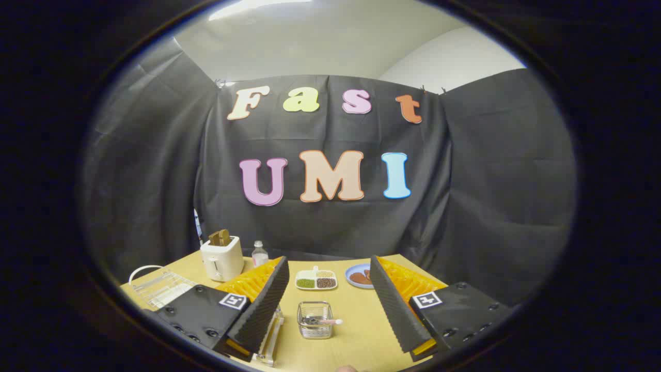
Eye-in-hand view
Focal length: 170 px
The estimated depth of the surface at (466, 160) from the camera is 86.1 centimetres.
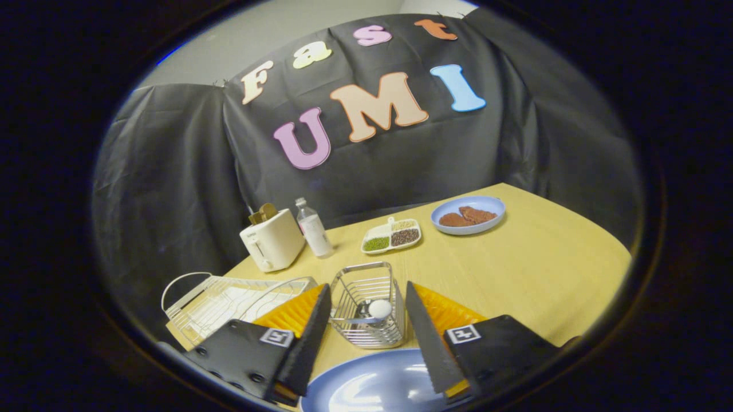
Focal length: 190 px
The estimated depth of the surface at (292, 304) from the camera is 10.6 centimetres.
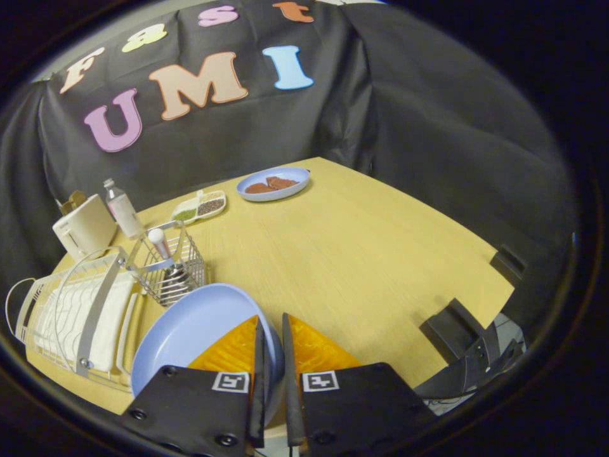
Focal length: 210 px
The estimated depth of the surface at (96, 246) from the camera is 35.6 centimetres.
